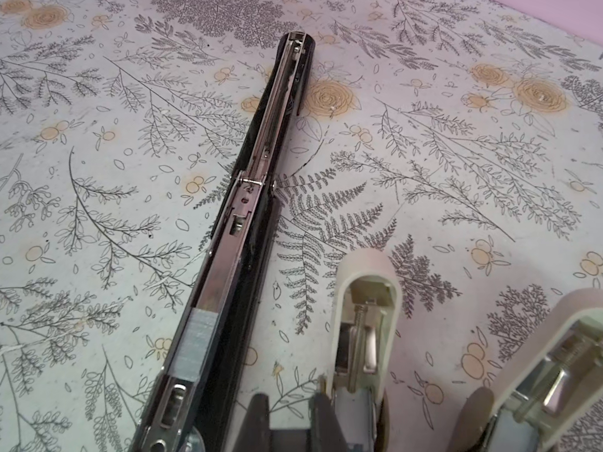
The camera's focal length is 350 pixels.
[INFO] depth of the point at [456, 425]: 0.160 m.
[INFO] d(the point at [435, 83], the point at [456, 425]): 0.235 m.
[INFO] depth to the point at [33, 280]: 0.185 m.
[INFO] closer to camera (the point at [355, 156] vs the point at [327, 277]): The point at [327, 277].
